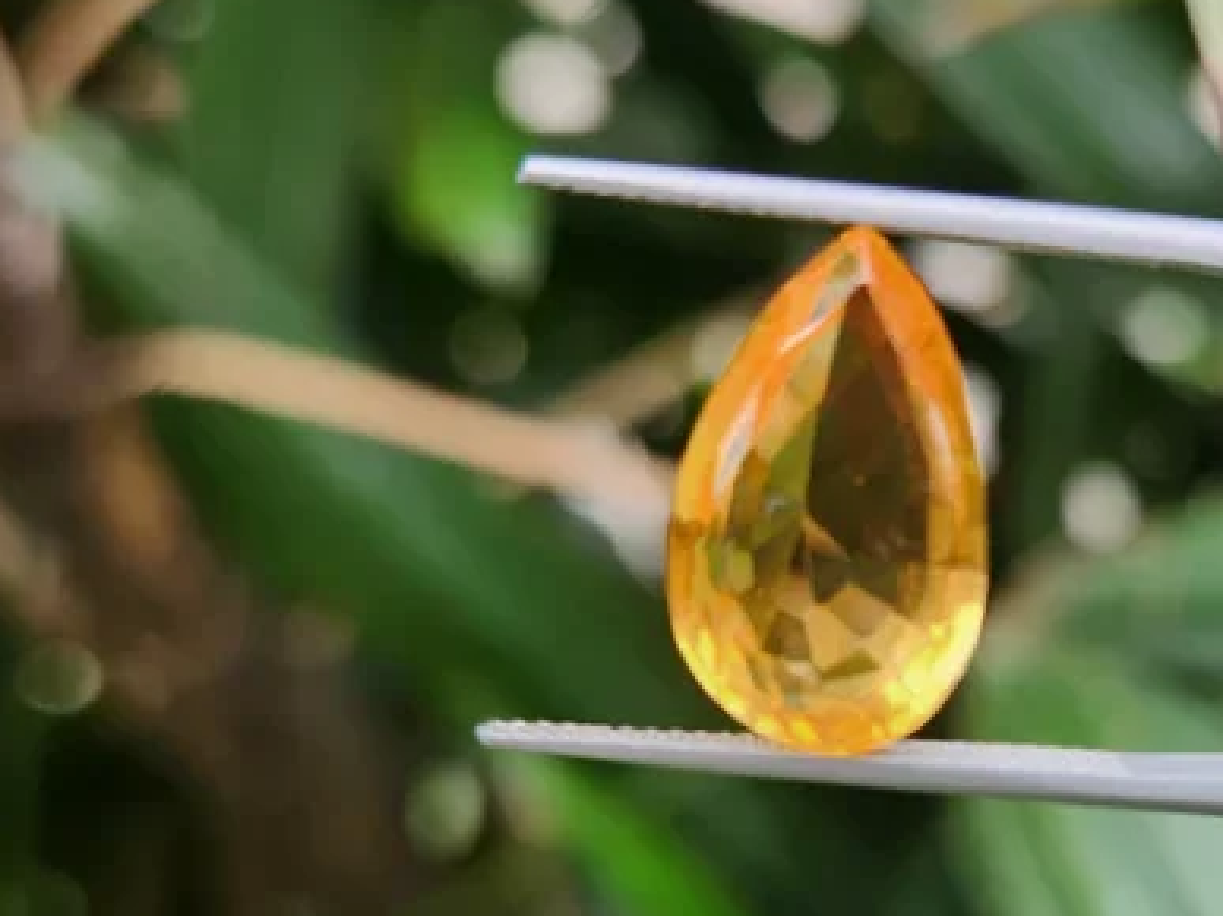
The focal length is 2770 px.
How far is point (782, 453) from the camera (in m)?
0.075
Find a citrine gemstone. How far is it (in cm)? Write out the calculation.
Location: (832, 516)
Edges: (813, 750), (857, 232)
Size in pixels = sqrt((857 - 813)^2 + (750 - 232)^2) = 520 px
True size: about 1.4 cm
Depth = focal length * true size / size in pixels = 2770 * 1.4 / 520 = 7.5 cm
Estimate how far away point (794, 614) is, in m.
0.074
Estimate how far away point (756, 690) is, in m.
0.074
